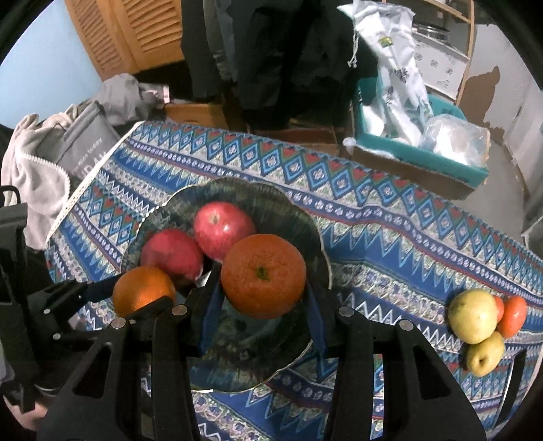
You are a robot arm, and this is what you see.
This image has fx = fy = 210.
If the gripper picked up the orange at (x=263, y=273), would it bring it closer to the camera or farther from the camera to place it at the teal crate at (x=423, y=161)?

farther

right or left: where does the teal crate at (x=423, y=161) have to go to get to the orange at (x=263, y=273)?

left

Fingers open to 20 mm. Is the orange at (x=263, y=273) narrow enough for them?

no

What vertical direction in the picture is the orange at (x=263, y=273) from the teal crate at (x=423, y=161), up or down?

down

